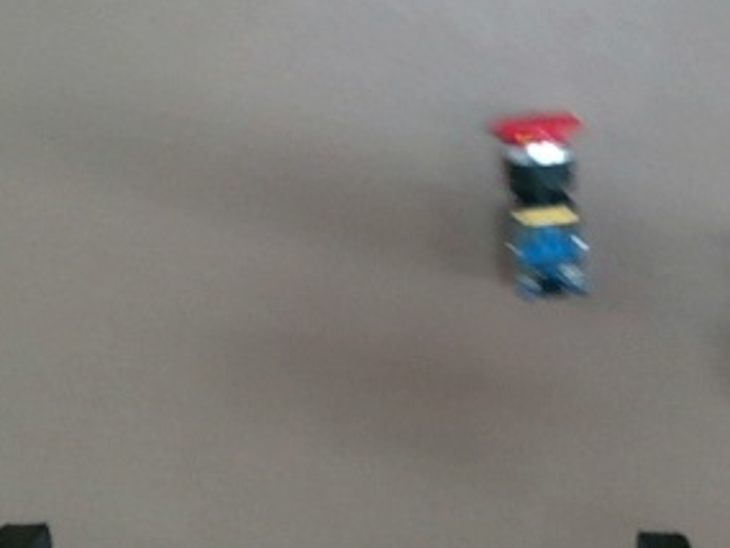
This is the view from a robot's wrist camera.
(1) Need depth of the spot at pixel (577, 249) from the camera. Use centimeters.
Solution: Somewhere near 42.5 cm.
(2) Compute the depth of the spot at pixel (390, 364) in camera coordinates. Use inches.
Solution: Close to 18.8 in.
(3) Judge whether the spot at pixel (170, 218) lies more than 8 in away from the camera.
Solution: Yes
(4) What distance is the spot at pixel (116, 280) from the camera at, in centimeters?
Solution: The camera is 48.2 cm from the spot at pixel (116, 280).
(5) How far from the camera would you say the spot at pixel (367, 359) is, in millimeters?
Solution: 477 mm or so.
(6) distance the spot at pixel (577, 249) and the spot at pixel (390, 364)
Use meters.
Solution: Close to 0.109 m.
